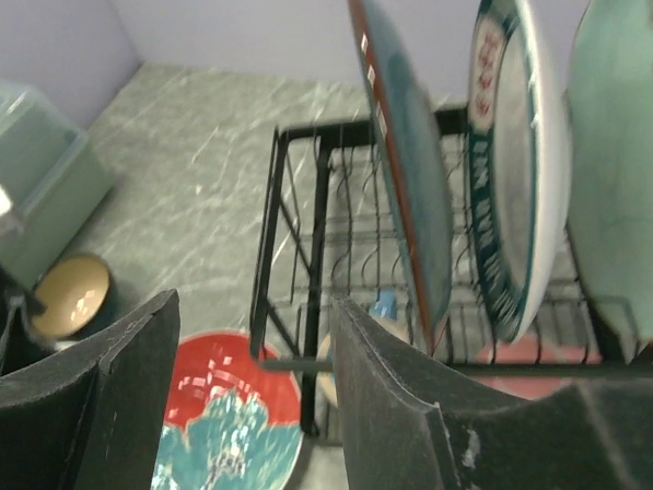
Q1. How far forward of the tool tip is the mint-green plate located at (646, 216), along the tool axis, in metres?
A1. Still 0.085 m.

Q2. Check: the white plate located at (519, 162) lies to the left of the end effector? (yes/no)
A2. No

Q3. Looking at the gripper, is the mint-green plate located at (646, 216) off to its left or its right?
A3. Hmm, right.

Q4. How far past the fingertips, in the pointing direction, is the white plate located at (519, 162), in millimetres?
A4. 150 mm from the fingertips.

